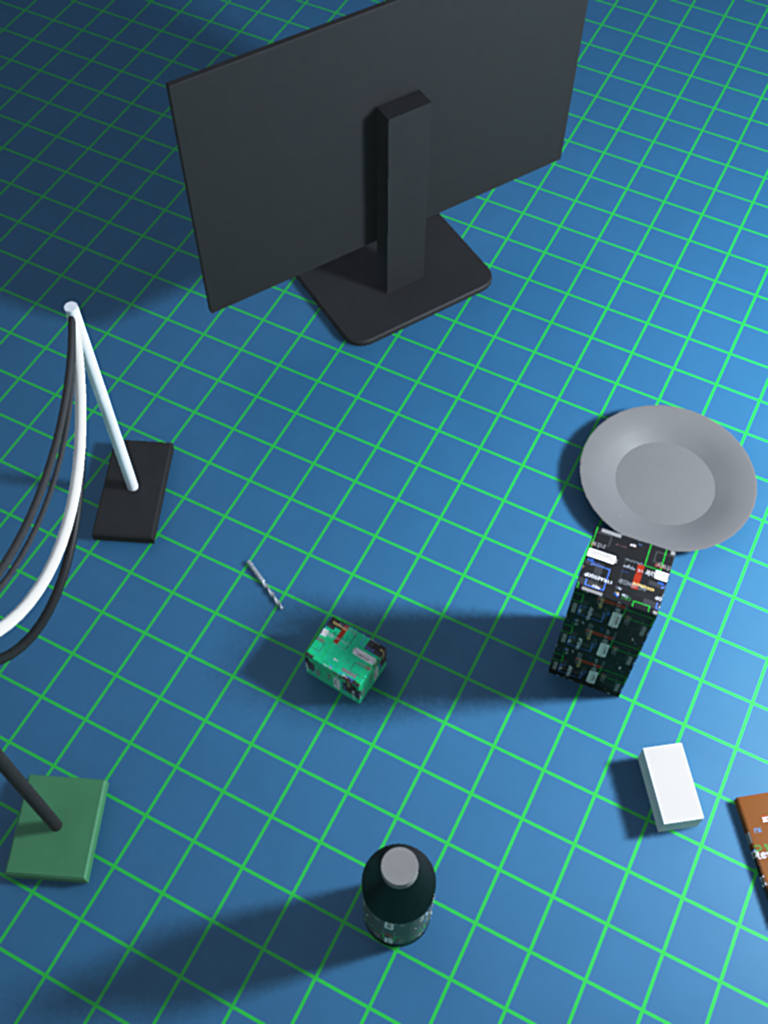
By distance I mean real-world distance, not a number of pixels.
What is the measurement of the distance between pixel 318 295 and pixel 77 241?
1.119 feet

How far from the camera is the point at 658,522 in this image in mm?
1257

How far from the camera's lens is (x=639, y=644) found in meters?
1.04

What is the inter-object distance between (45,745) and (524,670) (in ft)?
1.62

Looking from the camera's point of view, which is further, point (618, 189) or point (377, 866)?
point (618, 189)

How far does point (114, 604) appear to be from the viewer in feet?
3.95

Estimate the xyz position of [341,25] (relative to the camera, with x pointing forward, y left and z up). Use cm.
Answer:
(110.4, 4.2, 48.1)

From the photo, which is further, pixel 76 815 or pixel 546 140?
pixel 546 140

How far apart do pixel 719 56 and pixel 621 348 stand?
612 millimetres

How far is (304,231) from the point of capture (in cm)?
129.7

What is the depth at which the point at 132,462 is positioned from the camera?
1.28 meters

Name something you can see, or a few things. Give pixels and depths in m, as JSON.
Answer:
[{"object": "box", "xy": [345, 659], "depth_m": 1.123}, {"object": "monitor", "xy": [371, 151], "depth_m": 1.258}]

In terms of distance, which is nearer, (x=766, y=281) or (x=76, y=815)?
(x=76, y=815)

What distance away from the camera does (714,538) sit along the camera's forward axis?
1231mm

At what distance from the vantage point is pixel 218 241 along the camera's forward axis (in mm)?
1234

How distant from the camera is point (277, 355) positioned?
1.39 m

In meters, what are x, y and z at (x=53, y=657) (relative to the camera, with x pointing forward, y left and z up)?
(1.172, 0.347, -0.153)

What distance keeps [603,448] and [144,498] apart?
1.738 ft
